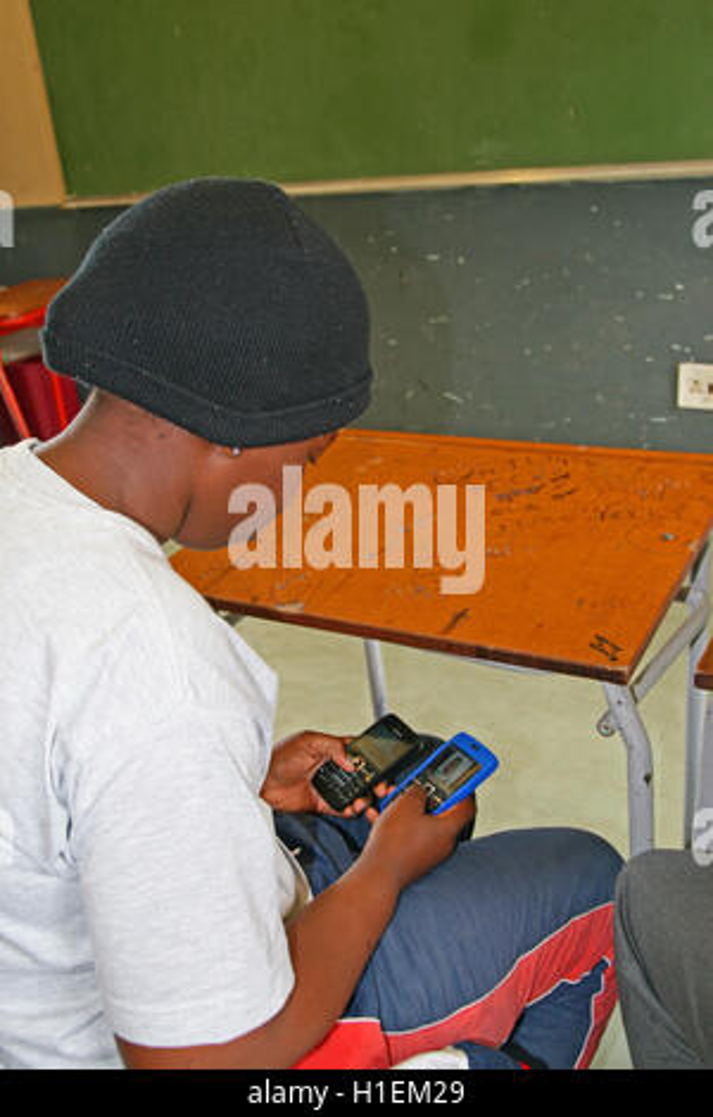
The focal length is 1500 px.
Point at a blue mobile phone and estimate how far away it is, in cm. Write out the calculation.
Pixel: (450, 773)
Edges: (381, 809), (490, 752)
Apparent size = sqrt((490 - 381)**2 + (809 - 752)**2) = 123 px
Physical size ~ 9.8 cm
Depth = focal length * physical size / apparent size = 1500 * 9.8 / 123 = 119.5 cm
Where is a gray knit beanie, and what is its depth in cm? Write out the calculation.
Pixel: (219, 314)
Edges: (72, 279), (367, 352)
Apparent size = sqrt((367 - 72)**2 + (352 - 279)**2) = 304 px
Physical size ~ 18.0 cm
Depth = focal length * physical size / apparent size = 1500 * 18.0 / 304 = 88.8 cm
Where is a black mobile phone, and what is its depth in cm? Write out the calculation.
Pixel: (369, 761)
Edges: (322, 797), (414, 730)
Apparent size = sqrt((414 - 322)**2 + (797 - 730)**2) = 114 px
Physical size ~ 9.4 cm
Depth = focal length * physical size / apparent size = 1500 * 9.4 / 114 = 123.7 cm
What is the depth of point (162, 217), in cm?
89.9
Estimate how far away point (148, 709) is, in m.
0.809
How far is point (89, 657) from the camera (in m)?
0.818
